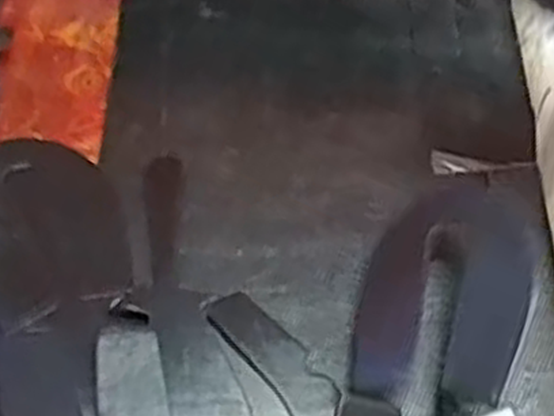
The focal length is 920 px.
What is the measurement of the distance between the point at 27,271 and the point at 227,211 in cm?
10.2

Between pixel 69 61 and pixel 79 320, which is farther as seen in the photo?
pixel 69 61

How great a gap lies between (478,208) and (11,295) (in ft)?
0.759

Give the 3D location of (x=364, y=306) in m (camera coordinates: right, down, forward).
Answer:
(0.043, 0.048, 0.451)

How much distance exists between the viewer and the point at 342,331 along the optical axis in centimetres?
43.9

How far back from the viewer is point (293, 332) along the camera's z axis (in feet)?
1.428

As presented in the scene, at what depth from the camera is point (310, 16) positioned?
0.543 metres

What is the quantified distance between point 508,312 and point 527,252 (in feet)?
0.107

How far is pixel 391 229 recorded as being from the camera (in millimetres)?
472

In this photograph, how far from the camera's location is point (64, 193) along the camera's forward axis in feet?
1.574

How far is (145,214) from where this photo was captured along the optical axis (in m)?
0.477

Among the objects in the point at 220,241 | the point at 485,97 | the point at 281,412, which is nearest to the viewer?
the point at 281,412

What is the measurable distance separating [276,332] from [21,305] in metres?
0.118

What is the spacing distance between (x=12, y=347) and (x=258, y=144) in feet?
0.545

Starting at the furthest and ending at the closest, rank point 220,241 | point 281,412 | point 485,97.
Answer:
point 485,97 > point 220,241 > point 281,412

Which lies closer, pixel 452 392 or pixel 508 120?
pixel 452 392

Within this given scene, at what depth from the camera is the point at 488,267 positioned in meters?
0.452

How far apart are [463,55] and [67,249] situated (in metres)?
0.250

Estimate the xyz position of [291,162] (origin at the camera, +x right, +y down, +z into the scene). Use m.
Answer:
(0.008, -0.024, 0.497)

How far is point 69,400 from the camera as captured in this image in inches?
16.26

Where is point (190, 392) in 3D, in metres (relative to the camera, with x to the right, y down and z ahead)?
(-0.038, 0.082, 0.416)

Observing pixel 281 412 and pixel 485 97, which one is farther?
pixel 485 97

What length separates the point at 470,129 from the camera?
0.504 meters
